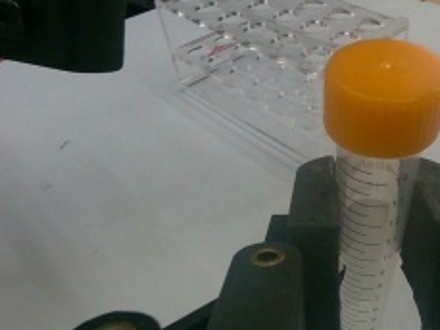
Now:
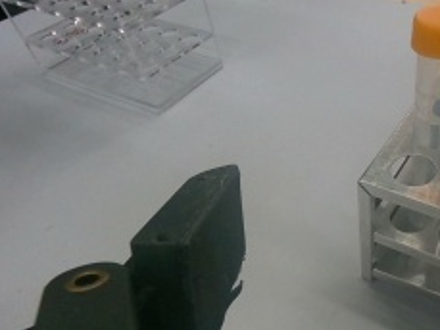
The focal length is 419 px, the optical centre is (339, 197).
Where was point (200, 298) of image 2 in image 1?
on the gripper
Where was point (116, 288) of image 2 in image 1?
on the gripper
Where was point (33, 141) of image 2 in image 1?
[166, 186]
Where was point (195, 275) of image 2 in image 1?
on the gripper
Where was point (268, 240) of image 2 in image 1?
out of view
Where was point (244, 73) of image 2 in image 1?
hidden
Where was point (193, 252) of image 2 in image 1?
on the gripper
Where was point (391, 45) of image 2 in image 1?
out of view
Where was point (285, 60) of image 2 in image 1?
out of view
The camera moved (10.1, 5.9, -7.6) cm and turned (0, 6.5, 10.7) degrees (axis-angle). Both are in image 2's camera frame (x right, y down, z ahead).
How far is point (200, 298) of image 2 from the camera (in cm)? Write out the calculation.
Same point in image 1: it moves with the camera, so can't triangulate
Estimated depth ≈ 7.4 cm
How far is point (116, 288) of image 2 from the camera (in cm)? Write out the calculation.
Same point in image 1: it moves with the camera, so can't triangulate
Estimated depth ≈ 6.5 cm
